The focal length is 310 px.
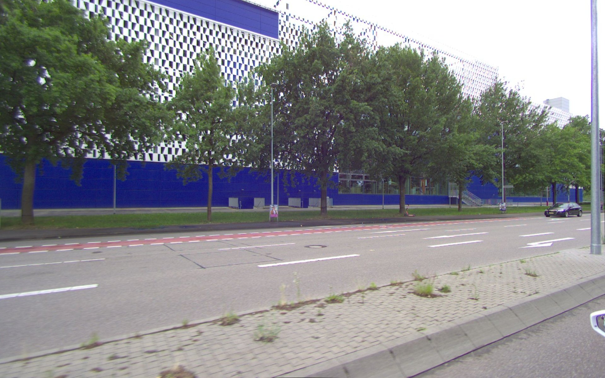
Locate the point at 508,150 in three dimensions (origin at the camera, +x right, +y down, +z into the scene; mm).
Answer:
(25624, -4945, 39084)

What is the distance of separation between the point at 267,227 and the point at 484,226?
1181 cm

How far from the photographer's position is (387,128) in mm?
27677

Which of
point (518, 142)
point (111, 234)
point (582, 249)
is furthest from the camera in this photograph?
point (518, 142)

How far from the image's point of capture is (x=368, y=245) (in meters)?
9.88

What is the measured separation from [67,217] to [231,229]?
11.6 metres

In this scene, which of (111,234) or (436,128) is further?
(436,128)

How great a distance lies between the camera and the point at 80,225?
57.5 feet

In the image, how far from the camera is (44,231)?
1495cm

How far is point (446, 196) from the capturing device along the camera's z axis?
59237 millimetres

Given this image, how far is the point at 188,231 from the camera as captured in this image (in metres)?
15.6

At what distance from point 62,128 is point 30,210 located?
476cm

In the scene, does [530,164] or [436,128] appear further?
[530,164]

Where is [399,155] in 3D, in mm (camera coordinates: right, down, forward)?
(8905, -3244, 29342)

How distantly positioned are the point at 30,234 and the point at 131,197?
18469mm

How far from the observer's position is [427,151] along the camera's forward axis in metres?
30.2

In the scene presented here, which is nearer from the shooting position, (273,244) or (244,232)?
(273,244)

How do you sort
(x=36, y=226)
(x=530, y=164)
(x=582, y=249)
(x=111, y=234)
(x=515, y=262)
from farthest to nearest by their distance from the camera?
1. (x=530, y=164)
2. (x=36, y=226)
3. (x=111, y=234)
4. (x=582, y=249)
5. (x=515, y=262)

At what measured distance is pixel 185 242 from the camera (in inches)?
445

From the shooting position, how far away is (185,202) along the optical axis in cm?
3469

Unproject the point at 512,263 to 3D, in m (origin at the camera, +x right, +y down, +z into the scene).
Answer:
(3.90, 1.30, 5.82)

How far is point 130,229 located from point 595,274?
18.0 metres

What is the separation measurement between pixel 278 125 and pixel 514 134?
31265 mm
